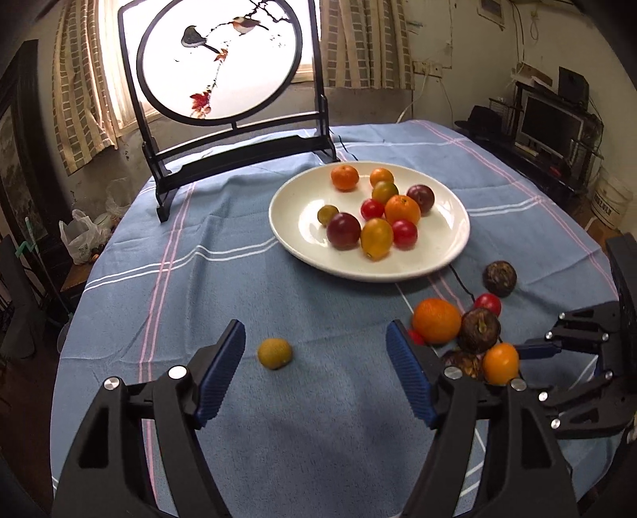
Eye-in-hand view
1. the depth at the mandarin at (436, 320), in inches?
about 6.8 inches
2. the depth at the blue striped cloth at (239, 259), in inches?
about 11.3 inches
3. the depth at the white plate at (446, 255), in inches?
about 9.2 inches
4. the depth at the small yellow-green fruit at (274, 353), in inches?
about 7.1 inches
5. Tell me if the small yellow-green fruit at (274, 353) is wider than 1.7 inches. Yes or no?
no
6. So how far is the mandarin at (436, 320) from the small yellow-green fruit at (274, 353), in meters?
about 0.131 meters
